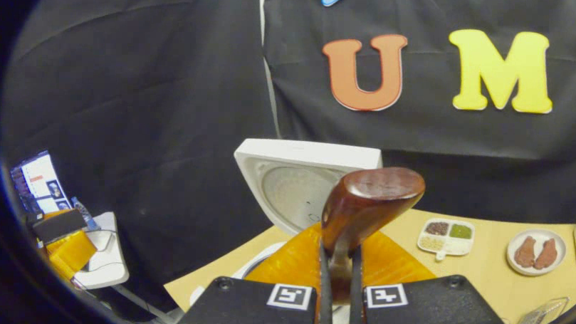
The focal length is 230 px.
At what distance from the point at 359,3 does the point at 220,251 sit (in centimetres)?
156.9

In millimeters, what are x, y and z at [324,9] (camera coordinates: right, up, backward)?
(106, 637, -667)

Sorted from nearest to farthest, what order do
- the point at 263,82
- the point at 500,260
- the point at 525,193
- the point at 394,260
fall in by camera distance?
1. the point at 394,260
2. the point at 500,260
3. the point at 525,193
4. the point at 263,82

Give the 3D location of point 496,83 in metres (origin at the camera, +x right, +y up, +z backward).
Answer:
(0.622, 0.252, -0.435)

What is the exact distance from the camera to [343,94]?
77.5 cm

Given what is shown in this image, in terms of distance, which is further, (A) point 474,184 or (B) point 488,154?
(A) point 474,184

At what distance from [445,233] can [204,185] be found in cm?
112.9

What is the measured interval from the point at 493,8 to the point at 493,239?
0.81m

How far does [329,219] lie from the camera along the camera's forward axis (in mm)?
89

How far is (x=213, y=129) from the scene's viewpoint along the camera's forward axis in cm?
102.3

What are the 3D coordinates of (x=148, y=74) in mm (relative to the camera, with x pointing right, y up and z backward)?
(-721, 439, -896)

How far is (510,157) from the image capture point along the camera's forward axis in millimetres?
465

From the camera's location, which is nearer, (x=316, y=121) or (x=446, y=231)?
(x=446, y=231)

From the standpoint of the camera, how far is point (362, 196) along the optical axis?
0.07 metres

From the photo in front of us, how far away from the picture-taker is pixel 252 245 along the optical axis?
0.66 m

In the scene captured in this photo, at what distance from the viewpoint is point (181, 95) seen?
3.291ft

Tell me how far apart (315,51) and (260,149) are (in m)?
0.63

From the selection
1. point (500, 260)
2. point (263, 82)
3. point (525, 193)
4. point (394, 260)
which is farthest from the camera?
point (263, 82)

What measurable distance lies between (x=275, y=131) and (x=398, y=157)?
1.682 feet

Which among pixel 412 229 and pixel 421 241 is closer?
pixel 421 241

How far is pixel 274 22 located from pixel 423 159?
32.79 inches

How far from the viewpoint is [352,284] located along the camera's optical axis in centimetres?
7.8

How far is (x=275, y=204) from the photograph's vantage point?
15.70 inches
